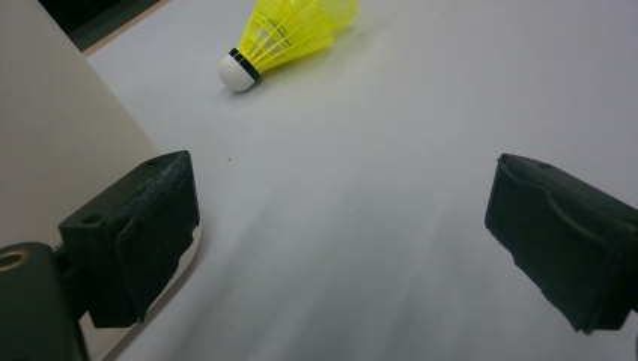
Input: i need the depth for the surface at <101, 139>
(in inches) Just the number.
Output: 4.3
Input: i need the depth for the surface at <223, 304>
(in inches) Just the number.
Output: 5.5
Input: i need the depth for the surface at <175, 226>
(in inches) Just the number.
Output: 3.3
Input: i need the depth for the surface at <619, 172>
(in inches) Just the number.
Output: 5.4
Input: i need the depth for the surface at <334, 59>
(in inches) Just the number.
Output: 9.6
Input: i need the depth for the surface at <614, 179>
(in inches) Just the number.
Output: 5.3
